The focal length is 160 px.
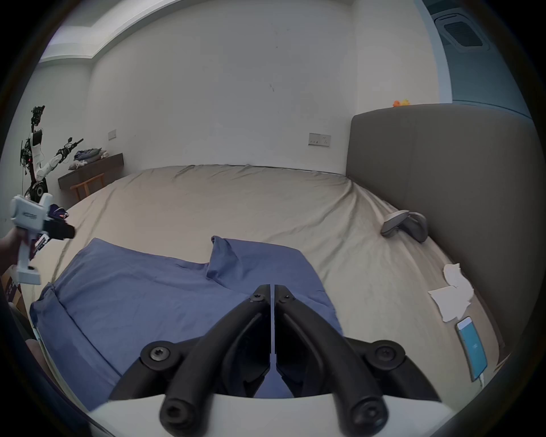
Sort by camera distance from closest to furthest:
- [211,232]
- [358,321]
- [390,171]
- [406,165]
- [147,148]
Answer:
[358,321], [211,232], [406,165], [390,171], [147,148]

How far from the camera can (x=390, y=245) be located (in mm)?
369

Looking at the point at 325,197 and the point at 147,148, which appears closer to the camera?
the point at 325,197

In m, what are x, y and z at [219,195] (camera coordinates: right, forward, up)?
(-0.223, 0.638, 0.095)

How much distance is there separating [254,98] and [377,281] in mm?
1292

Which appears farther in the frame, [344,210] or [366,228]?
[344,210]

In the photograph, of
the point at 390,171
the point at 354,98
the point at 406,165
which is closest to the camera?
the point at 406,165

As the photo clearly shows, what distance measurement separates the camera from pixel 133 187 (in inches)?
29.50

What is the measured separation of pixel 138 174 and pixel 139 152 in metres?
0.286

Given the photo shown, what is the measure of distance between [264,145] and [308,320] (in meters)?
1.249

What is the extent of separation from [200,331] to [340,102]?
56.77 inches

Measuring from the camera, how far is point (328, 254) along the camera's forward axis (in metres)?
0.341

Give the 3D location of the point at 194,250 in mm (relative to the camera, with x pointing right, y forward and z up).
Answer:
(-179, 334, -72)

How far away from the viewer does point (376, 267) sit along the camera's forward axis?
0.299 metres

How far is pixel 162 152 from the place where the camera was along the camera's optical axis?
115.6 cm

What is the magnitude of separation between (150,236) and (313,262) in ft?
1.397

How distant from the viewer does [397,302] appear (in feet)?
0.700

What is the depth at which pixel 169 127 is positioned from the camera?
105.0cm

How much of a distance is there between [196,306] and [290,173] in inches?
37.99

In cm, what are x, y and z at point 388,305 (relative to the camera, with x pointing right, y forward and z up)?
(20.6, 21.1, -15.4)

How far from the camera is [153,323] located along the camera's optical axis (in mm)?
164

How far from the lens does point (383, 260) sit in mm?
319

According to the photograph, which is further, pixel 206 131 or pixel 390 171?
pixel 206 131
